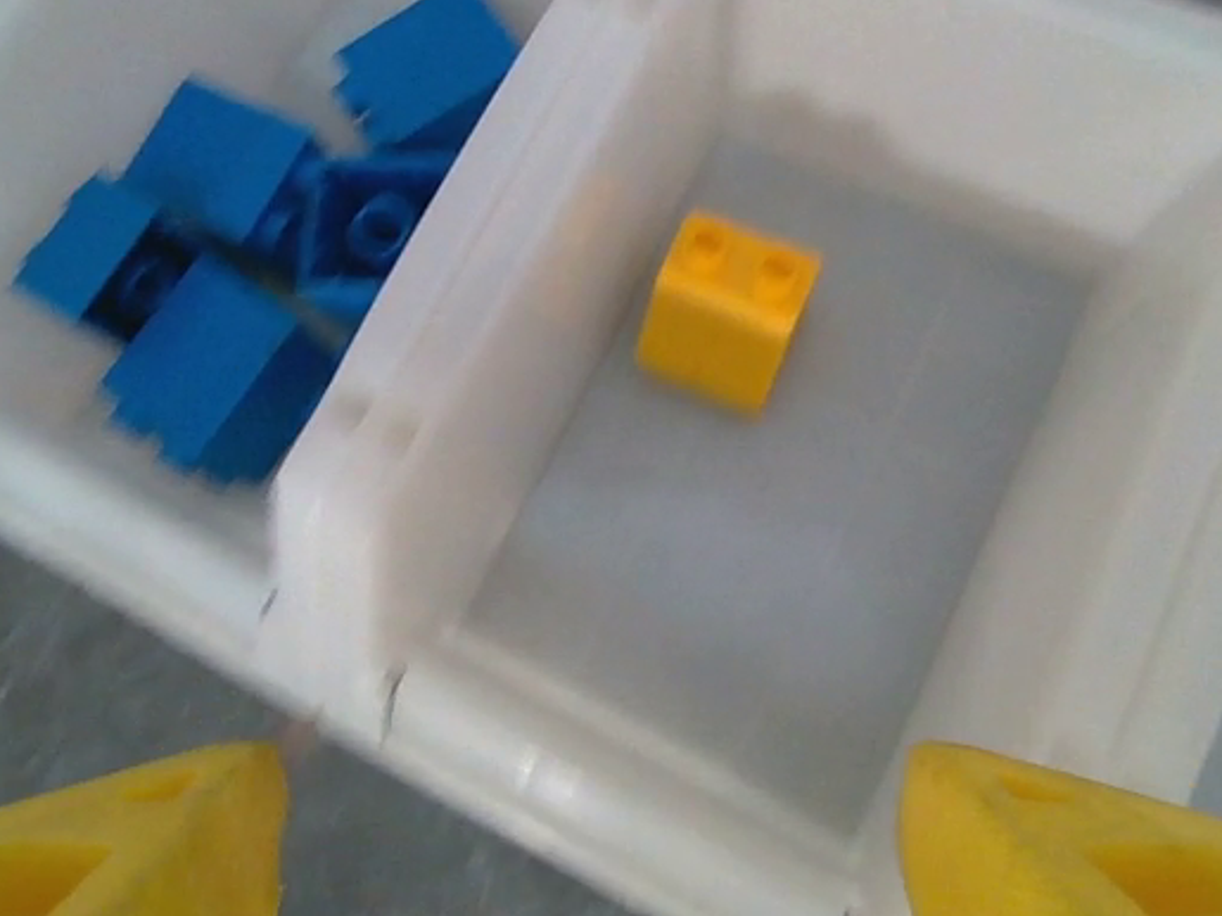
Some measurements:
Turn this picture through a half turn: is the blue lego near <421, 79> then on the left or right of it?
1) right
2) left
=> 1)
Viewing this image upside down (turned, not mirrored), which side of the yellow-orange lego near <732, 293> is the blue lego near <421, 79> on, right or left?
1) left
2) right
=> 2)
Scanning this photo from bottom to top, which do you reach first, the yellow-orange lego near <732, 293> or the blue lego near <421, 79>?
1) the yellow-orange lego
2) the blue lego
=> 1)
